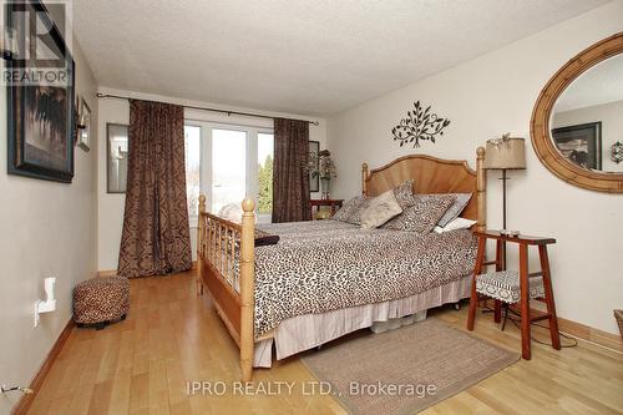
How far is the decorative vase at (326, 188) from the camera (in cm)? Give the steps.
Endpoints: (325, 177), (326, 199)
Actual size ≈ 37.2 cm
Size in pixels = sqrt((326 - 325)^2 + (199 - 177)^2) = 22 px
Focal length ≈ 300 px
Depth = focal length * actual size / size in pixels = 300 * 37.2 / 22 = 507.3 cm
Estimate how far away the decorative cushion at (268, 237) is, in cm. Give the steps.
Endpoints: (254, 239), (280, 238)
Actual size ≈ 17.6 cm
Size in pixels = sqrt((280 - 254)^2 + (239 - 238)^2) = 26 px
Depth = focal length * actual size / size in pixels = 300 * 17.6 / 26 = 203.1 cm
